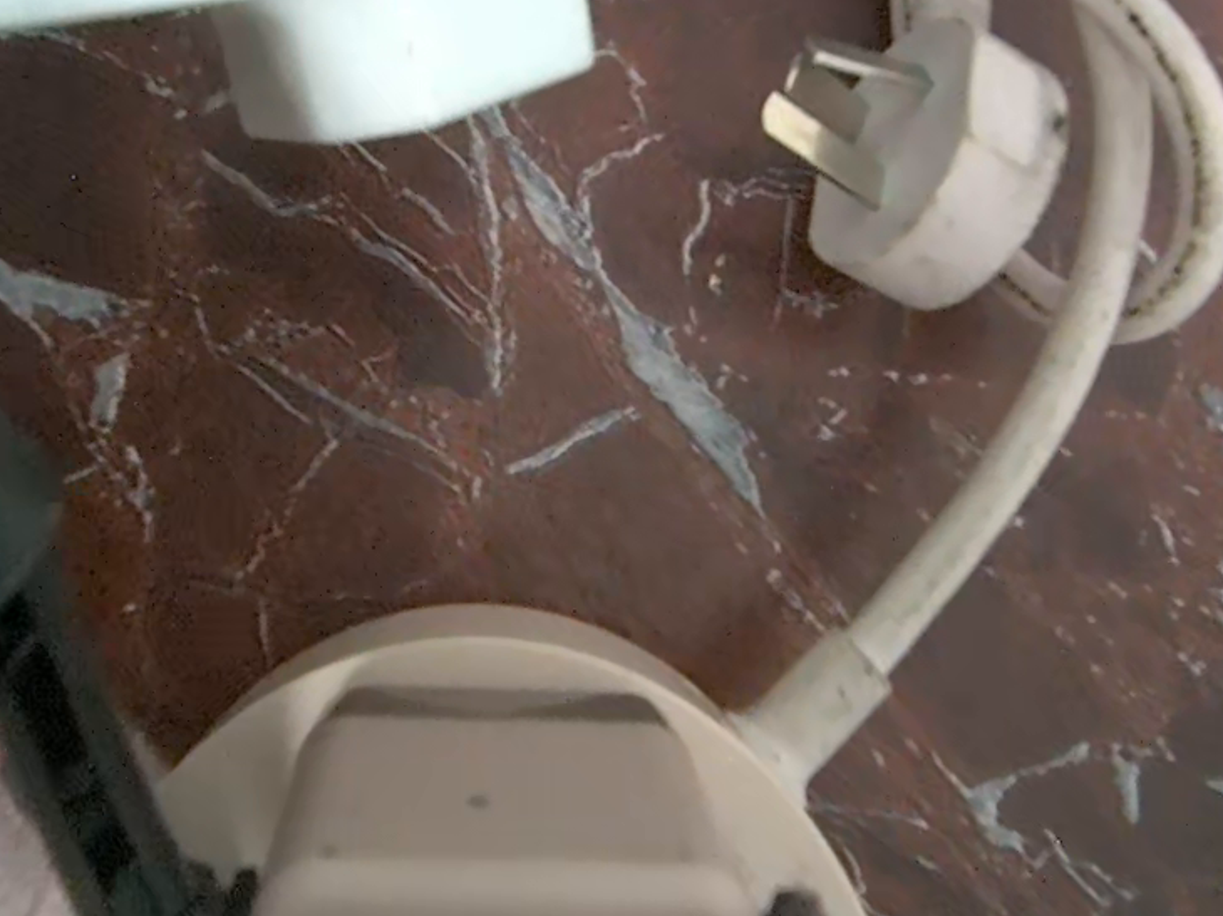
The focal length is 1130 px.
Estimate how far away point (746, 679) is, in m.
0.169
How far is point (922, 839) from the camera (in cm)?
16.7
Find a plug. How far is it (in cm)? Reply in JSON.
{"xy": [925, 129], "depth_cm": 15.1}
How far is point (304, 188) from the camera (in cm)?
17.7
